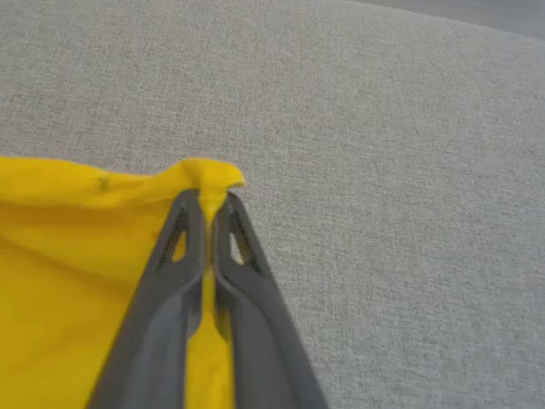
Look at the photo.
How far into the scene is the point at column 345, row 18, counting from the camera?
A) 31.0 centimeters
B) 58.6 centimeters
A
The point at column 45, row 402 is how far from the camera?
A) 3.6 centimeters
B) 1.8 centimeters
C) 7.0 centimeters
D) 13.8 centimeters
D
Camera-to-point at column 417, row 212 range?
A) 46.1 centimeters
B) 22.2 centimeters
B
